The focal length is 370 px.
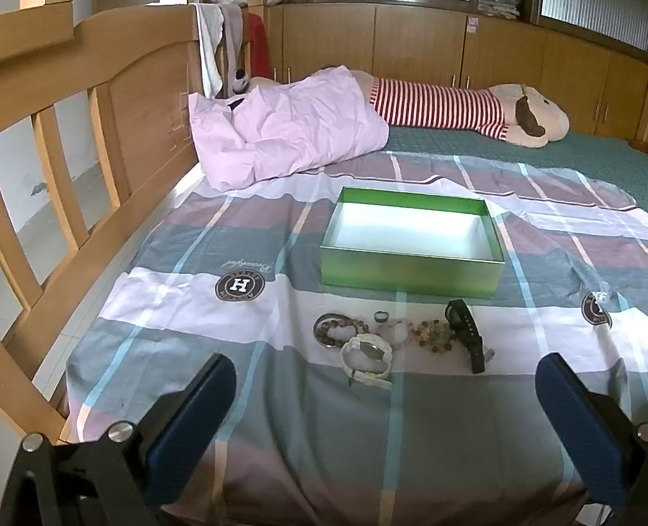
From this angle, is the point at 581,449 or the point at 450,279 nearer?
the point at 581,449

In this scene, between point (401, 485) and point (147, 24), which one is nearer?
point (401, 485)

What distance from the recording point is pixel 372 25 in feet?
4.115

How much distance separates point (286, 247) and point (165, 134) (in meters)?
0.416

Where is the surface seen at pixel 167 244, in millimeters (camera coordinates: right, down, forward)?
(-311, -34, 675)

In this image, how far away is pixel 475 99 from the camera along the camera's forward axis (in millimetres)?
1198

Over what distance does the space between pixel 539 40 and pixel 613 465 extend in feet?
5.679

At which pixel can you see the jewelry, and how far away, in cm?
(401, 338), 47.8 cm

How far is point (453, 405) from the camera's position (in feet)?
1.271

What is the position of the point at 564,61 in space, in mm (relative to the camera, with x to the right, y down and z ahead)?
(1044, -922, 1192)

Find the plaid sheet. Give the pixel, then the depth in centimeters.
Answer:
[289, 409], 39.1 centimeters

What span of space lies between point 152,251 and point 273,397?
414mm

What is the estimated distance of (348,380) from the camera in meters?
0.428

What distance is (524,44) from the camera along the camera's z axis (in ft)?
3.908

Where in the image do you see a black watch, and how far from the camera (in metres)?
(467,335), 0.443 metres

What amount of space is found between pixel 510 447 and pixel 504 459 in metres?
0.018

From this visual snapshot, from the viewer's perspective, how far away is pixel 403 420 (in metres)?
0.378

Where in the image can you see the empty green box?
(414, 276)

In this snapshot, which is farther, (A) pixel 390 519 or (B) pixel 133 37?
(B) pixel 133 37

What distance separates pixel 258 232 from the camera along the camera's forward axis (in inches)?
27.34

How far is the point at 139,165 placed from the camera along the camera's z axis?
65.9cm
